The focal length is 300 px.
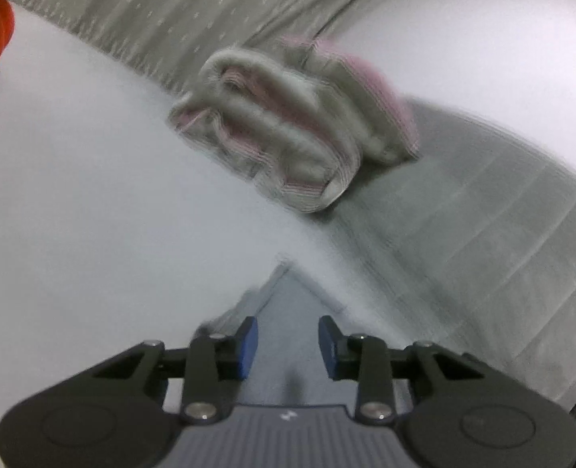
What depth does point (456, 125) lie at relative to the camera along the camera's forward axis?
80.8 cm

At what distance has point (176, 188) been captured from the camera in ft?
1.155

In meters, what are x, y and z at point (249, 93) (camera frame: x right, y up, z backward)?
(-0.081, 0.301, -0.594)

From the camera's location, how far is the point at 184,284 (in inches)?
8.74

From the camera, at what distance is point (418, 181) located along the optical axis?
2.554ft

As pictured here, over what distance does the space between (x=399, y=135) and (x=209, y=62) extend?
1.729ft

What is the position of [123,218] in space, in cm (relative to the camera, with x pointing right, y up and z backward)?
(-13.8, 1.5, -22.7)

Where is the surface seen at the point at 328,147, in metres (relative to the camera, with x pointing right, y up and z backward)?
(0.099, 0.213, -0.720)

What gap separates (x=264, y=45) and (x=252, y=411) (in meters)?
2.122

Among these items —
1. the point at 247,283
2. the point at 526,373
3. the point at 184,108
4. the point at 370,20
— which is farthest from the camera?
the point at 370,20

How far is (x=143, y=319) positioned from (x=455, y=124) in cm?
98.5

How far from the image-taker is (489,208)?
61.5cm

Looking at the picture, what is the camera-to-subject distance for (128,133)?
0.378 m

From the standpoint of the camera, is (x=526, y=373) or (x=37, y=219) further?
(x=526, y=373)

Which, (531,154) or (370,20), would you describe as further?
(370,20)

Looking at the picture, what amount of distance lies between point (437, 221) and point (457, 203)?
76 millimetres

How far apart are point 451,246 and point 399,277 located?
0.146m

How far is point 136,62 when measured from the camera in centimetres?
144.6

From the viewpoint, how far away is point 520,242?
0.528 m

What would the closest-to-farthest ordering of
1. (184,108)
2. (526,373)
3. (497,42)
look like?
(526,373)
(184,108)
(497,42)

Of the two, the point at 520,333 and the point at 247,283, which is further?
the point at 520,333

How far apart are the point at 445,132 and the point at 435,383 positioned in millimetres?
950

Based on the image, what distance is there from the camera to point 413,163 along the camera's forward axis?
82.0 cm
